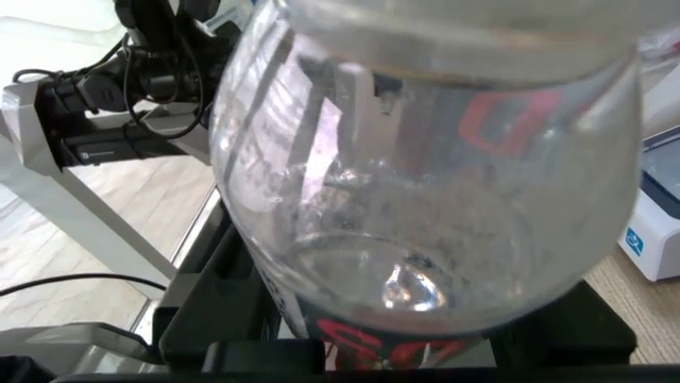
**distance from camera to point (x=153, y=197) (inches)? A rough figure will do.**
approximately 55 in

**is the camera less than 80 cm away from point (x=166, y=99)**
yes

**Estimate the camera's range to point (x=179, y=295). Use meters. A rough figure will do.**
approximately 0.36 m

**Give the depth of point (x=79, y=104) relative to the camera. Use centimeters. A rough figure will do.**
approximately 37 cm

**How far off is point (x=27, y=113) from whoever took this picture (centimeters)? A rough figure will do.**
approximately 36 cm

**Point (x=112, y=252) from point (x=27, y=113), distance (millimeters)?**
approximately 900 mm

